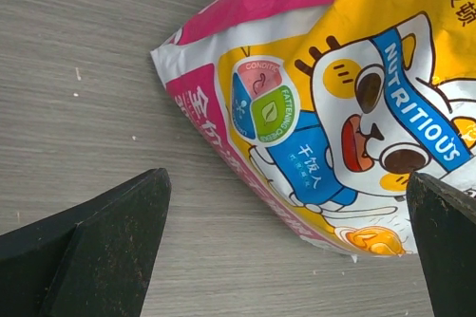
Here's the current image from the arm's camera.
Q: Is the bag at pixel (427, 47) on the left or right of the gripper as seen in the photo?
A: right
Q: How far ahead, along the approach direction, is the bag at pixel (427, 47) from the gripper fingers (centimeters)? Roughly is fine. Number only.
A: 6
